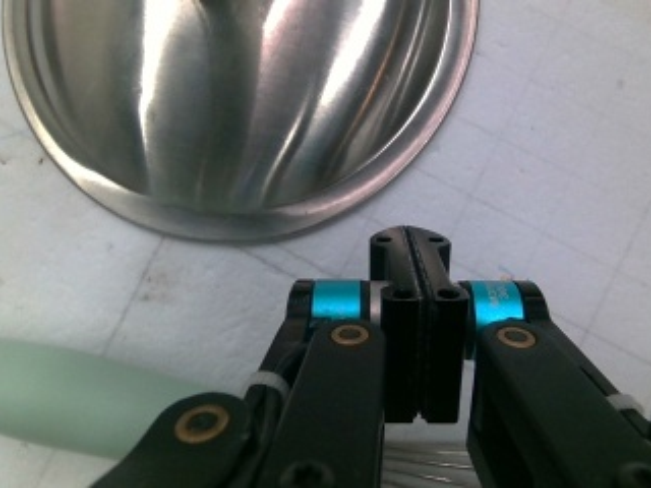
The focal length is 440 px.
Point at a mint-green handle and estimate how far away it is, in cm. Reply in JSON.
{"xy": [62, 399], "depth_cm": 13.5}
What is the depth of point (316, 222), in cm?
13.1
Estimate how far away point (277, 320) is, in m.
0.132
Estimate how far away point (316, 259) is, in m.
0.132
